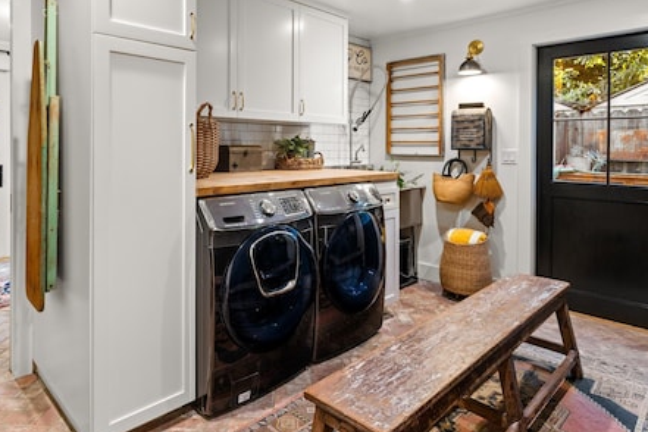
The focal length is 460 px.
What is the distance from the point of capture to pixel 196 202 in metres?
2.06

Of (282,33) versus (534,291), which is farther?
(282,33)

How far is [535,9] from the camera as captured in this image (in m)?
3.60

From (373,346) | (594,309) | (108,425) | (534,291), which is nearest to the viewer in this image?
(108,425)

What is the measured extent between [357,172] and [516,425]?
1813 millimetres

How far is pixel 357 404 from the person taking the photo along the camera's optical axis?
1425 mm

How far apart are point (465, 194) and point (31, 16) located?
3321 mm

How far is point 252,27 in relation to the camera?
2895 millimetres

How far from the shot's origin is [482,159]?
400 centimetres

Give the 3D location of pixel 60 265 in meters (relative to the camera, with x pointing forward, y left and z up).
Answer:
(2.03, 1.22, -0.23)

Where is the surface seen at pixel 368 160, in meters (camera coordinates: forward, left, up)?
(4.75, -0.44, 0.58)

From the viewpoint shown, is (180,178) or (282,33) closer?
(180,178)

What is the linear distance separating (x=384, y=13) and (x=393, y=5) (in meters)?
0.22

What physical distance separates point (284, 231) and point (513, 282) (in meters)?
1.30

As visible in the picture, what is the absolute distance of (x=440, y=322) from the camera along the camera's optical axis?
2033 millimetres

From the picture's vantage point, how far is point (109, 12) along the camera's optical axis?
168 cm

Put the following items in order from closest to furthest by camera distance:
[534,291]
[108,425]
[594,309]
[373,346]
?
[108,425] → [534,291] → [373,346] → [594,309]

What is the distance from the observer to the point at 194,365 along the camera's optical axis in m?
2.14

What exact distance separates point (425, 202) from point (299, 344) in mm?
2315

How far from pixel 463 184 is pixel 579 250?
97 centimetres

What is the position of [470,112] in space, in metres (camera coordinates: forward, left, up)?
(3.89, -1.21, 0.87)

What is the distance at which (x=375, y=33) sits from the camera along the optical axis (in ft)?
14.1
